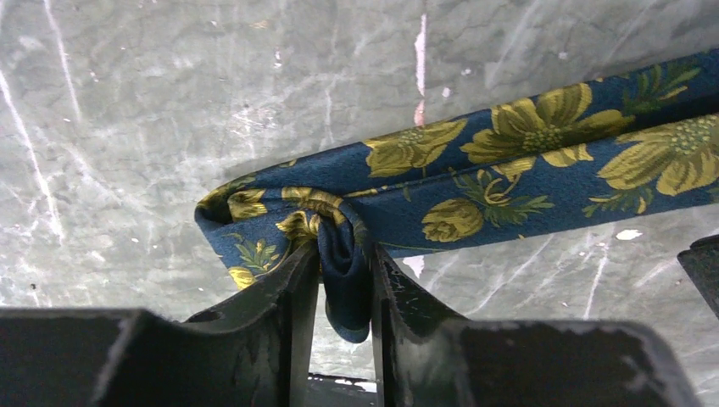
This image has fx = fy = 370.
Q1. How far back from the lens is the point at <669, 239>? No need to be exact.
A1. around 146 millimeters

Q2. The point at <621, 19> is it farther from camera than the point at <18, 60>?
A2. no

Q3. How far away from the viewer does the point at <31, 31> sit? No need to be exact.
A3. around 133 millimeters

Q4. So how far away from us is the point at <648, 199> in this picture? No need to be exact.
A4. around 119 millimeters

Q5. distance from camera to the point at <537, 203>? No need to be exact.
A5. around 127 millimeters

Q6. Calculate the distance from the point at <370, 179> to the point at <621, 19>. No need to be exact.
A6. around 91 millimeters

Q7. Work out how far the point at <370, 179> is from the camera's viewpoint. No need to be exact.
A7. around 141 millimeters

